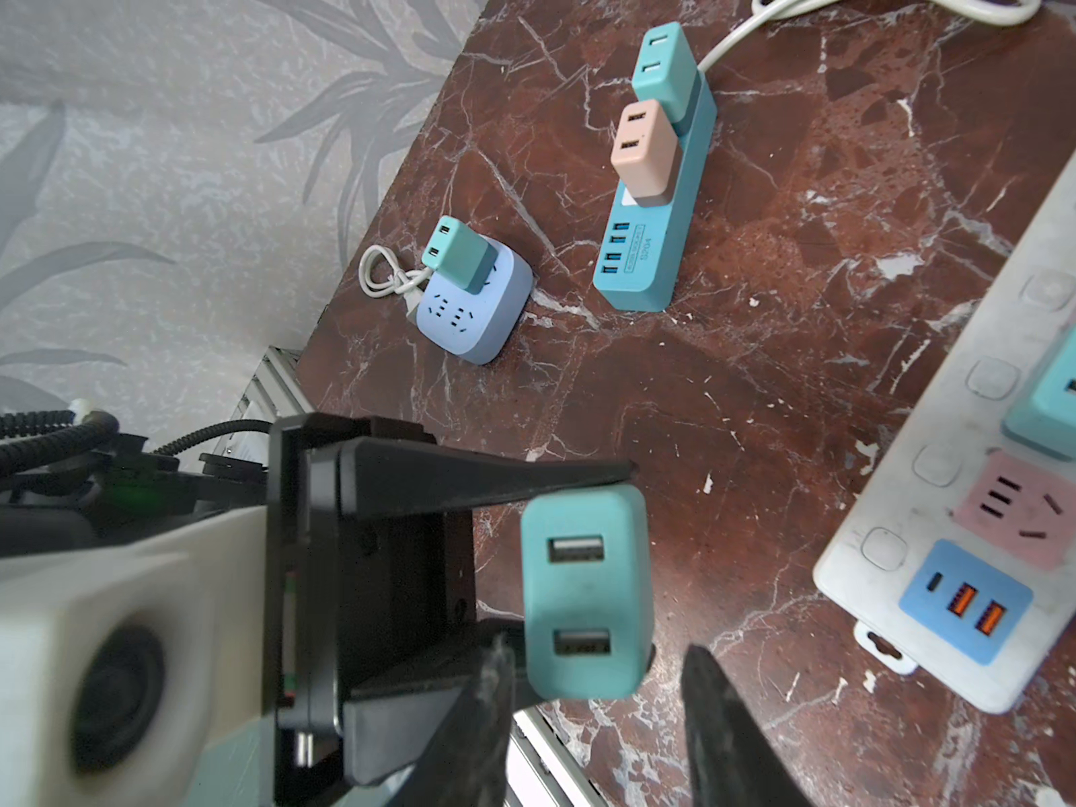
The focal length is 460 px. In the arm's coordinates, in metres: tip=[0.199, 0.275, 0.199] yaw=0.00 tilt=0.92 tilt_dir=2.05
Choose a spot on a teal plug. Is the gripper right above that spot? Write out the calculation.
Teal plug: pixel (588, 573)
Going straight down, the gripper lands at: (590, 664)
Gap right in the picture ≈ 0.001 m
Gap up in the picture ≈ 0.017 m
Picture right, in the arm's axes = (cos(yaw), sin(yaw)) = (cos(0.00), sin(0.00)) = (1.000, 0.000)
Picture up, in the arm's axes = (-sin(yaw), cos(yaw)) = (0.000, 1.000)
Move = gap right * picture right + gap up * picture up = 0.001 * (1.000, 0.000) + 0.017 * (0.000, 1.000) = (0.001, 0.017) m
New position = tip + move = (0.199, 0.275) + (0.001, 0.017) = (0.200, 0.292) m
Length of the move = sqrt(0.001^2 + 0.017^2) = 0.017 m
Lined up (within 0.02 m)? 0.017 < 0.02, so yes
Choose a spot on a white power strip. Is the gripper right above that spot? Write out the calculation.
White power strip: pixel (928, 472)
Going straight down, the gripper lands at: (590, 664)
Gap right in the picture ≈ 0.081 m
Gap up in the picture ≈ 0.055 m
Picture right, in the arm's axes = (cos(yaw), sin(yaw)) = (cos(0.00), sin(0.00)) = (1.000, 0.000)
Picture up, in the arm's axes = (-sin(yaw), cos(yaw)) = (0.000, 1.000)
Move = gap right * picture right + gap up * picture up = 0.081 * (1.000, 0.000) + 0.055 * (0.000, 1.000) = (0.081, 0.055) m
New position = tip + move = (0.199, 0.275) + (0.081, 0.055) = (0.280, 0.330) m
Length of the move = sqrt(0.081^2 + 0.055^2) = 0.098 m
Lined up (within 0.02 m)? 0.098 >= 0.02, so no
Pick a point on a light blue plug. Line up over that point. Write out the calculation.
Light blue plug: pixel (664, 79)
Going straight down, the gripper lands at: (590, 664)
Gap right in the picture ≈ -0.011 m, ignoring height (the point only appears right of the landing spot because of the viewpoint)
Gap up in the picture ≈ 0.283 m
Picture right, in the arm's axes = (cos(yaw), sin(yaw)) = (cos(0.00), sin(0.00)) = (1.000, 0.000)
Picture up, in the arm's axes = (-sin(yaw), cos(yaw)) = (0.000, 1.000)
Move = gap right * picture right + gap up * picture up = -0.011 * (1.000, 0.000) + 0.283 * (0.000, 1.000) = (-0.011, 0.283) m
New position = tip + move = (0.199, 0.275) + (-0.011, 0.283) = (0.188, 0.558) m
Length of the move = sqrt((-0.011)^2 + 0.283^2) = 0.283 m
Lined up already (within 0.02 m)? 0.283 >= 0.02, so no
